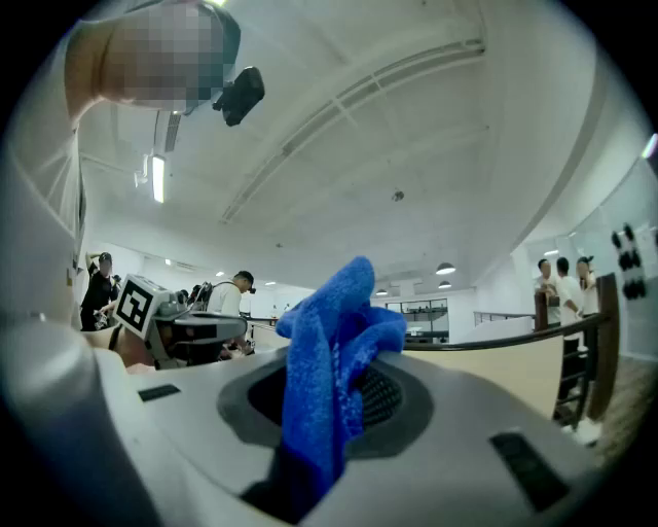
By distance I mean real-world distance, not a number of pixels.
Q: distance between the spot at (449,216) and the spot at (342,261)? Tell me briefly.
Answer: Looks like 3.84 metres.
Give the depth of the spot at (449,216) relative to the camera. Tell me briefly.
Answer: That's 3.18 metres.
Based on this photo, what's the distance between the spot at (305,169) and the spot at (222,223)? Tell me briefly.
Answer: Roughly 2.66 metres.
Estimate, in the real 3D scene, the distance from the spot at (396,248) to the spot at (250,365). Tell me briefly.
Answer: Somewhere around 5.24 metres.
